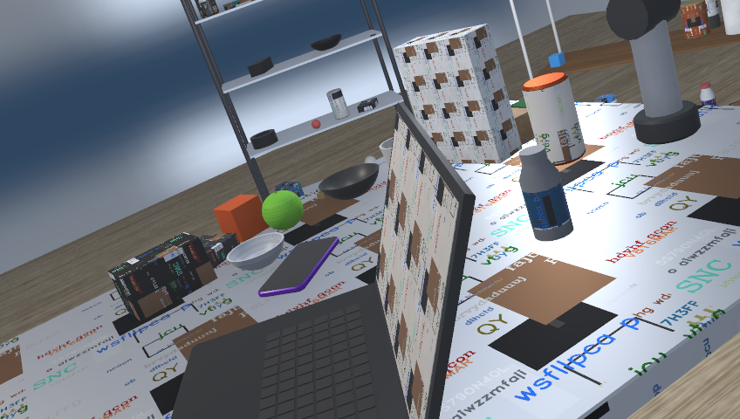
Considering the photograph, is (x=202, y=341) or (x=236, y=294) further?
(x=236, y=294)

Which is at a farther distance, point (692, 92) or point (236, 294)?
point (692, 92)

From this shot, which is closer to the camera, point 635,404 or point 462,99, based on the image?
point 635,404

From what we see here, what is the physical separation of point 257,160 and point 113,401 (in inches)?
195.53

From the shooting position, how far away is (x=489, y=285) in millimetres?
788

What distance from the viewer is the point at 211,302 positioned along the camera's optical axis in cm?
100.8

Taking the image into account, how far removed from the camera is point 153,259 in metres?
1.038

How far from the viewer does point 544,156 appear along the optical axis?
0.813 metres

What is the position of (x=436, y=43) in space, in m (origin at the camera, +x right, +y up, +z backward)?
(0.103, 0.257, -1.122)

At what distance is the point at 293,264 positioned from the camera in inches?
39.89

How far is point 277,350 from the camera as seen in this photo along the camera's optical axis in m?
0.782

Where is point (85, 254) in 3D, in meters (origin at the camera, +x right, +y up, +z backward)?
(-1.893, -0.299, -4.814)

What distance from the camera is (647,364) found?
57.9 cm

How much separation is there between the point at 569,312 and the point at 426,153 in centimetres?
21.7

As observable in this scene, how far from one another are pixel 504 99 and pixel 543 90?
0.449 ft

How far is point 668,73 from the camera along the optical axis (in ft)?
3.187

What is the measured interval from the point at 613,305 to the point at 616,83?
4.006 meters
